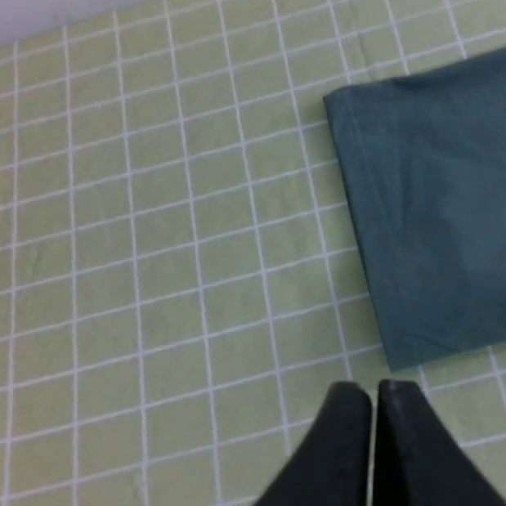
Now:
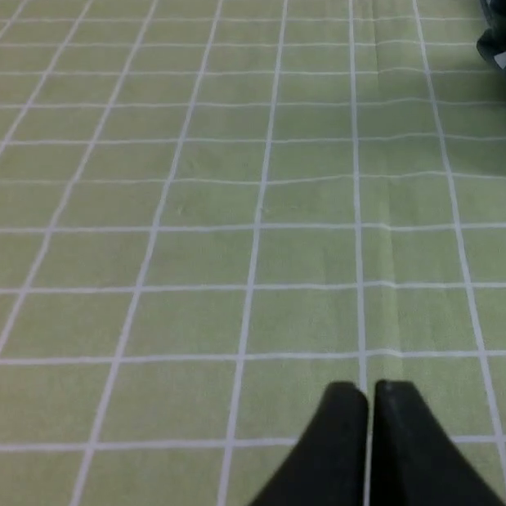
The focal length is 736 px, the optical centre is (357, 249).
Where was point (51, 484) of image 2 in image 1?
out of view
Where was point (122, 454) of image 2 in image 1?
out of view
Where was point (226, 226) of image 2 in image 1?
hidden
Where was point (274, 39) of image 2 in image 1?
[307, 204]
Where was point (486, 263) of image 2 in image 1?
out of view
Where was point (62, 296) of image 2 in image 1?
out of view
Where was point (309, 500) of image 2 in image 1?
on the gripper
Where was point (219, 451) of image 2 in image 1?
out of view
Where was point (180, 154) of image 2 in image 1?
[282, 389]
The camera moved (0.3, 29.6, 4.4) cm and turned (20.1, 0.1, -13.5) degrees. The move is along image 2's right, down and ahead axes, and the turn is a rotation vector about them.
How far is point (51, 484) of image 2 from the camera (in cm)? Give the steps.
Same point in image 1: out of view, so can't triangulate
Depth by eye ≈ 24.7 cm
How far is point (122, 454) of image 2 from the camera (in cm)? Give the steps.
Same point in image 1: out of view, so can't triangulate
Depth by eye ≈ 25.6 cm
